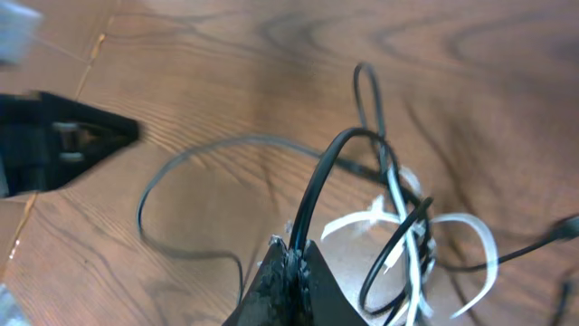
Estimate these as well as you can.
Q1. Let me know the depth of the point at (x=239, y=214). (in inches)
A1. Around 16.9 inches.

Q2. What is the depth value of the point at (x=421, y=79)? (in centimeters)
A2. Around 34.9 centimeters.

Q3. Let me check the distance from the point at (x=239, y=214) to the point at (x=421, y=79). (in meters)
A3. Around 0.300 meters.

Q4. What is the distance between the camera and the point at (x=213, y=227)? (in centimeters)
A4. Around 44.7 centimeters.

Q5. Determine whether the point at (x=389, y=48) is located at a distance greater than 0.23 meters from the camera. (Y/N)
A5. Y.

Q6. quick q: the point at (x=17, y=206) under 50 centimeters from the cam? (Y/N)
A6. N.

